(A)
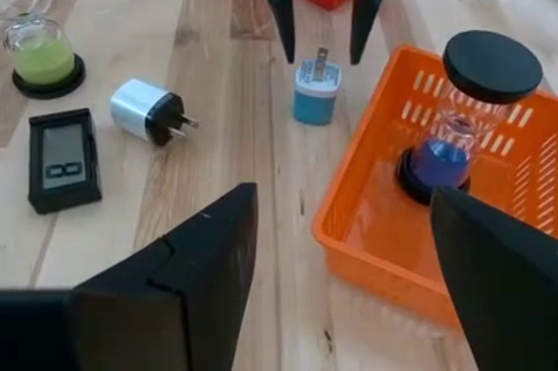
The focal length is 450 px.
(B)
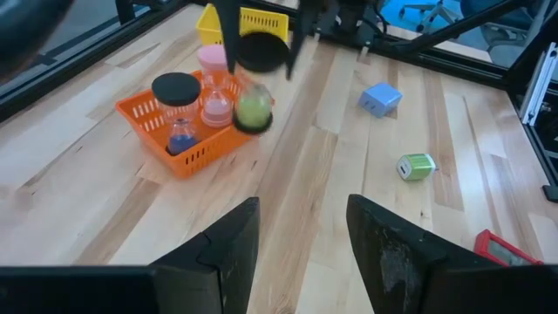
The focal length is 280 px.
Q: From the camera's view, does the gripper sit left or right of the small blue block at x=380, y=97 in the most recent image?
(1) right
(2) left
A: 2
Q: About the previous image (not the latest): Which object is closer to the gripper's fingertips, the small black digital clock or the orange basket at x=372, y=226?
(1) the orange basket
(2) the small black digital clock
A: 1
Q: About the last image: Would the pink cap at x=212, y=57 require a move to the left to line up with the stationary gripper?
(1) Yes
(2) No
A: 2
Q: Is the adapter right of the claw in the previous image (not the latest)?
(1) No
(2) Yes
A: 1
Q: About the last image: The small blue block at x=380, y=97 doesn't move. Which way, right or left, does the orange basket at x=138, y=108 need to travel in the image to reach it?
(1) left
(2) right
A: 2
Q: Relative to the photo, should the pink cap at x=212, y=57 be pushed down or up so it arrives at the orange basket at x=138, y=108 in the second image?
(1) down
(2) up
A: 1
